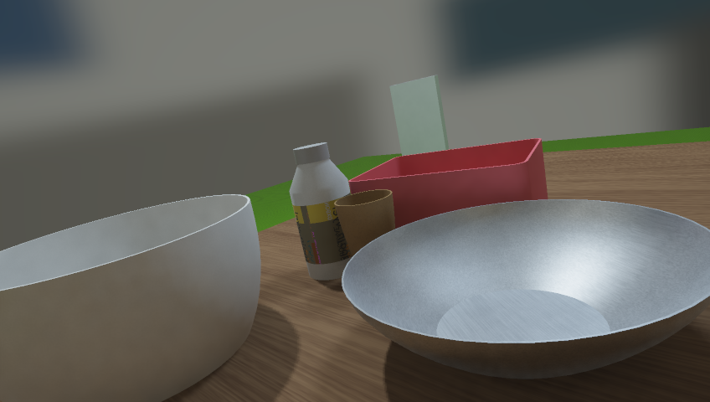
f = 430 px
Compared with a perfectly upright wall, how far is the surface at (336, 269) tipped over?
0°
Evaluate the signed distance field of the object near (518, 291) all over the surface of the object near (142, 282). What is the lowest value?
6.6 centimeters
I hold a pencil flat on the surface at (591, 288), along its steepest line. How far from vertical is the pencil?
54°
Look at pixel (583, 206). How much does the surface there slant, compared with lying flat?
71°
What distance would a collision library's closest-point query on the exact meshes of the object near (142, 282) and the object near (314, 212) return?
4.4 centimeters
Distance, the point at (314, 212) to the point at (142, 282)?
16.3 centimeters
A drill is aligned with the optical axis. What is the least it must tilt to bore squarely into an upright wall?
12°
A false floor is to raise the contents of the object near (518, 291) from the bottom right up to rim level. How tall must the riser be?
4.7 centimeters
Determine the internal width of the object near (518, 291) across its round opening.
18.1 centimeters
